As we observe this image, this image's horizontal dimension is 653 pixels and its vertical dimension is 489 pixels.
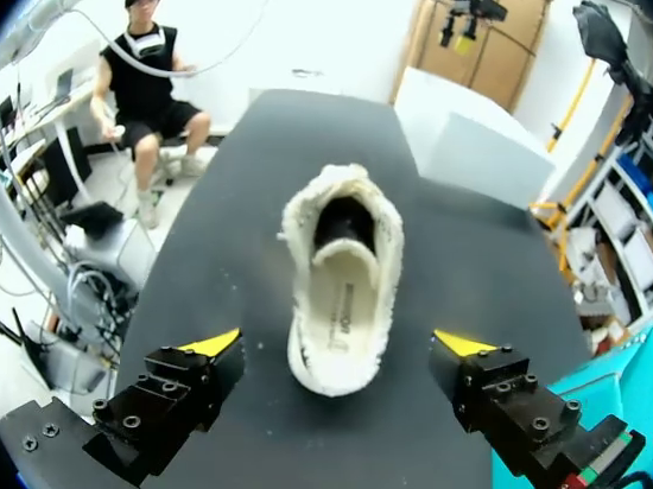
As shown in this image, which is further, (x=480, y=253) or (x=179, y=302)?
(x=480, y=253)

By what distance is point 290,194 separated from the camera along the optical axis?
34.3 cm

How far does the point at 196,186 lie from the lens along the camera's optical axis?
33.0 cm

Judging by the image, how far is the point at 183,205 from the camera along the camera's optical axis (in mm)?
303

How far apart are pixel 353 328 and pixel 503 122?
712 millimetres

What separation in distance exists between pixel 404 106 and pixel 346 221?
0.508 m

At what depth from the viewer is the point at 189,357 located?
73 mm

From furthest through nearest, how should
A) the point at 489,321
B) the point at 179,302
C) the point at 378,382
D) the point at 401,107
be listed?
1. the point at 401,107
2. the point at 489,321
3. the point at 179,302
4. the point at 378,382

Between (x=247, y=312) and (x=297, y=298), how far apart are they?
7.0 centimetres

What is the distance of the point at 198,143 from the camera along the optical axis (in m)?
1.236

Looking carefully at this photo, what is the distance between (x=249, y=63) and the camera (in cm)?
121.2

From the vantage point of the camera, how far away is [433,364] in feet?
0.309

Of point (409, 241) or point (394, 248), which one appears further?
point (409, 241)

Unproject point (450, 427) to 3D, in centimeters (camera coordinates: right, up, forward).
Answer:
(11.7, -17.7, 17.2)

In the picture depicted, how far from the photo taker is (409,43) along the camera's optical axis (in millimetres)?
1006

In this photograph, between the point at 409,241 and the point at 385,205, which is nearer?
the point at 385,205

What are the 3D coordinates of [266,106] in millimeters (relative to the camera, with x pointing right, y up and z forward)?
(-152, 342, 547)

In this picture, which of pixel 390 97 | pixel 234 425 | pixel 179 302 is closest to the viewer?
pixel 234 425

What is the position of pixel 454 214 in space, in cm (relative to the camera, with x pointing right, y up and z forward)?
(20.9, 5.1, 37.5)

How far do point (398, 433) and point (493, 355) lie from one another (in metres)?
0.168

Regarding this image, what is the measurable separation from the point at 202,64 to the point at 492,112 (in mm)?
1664

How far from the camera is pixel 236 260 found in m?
0.264

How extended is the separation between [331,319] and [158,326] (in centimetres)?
17.4
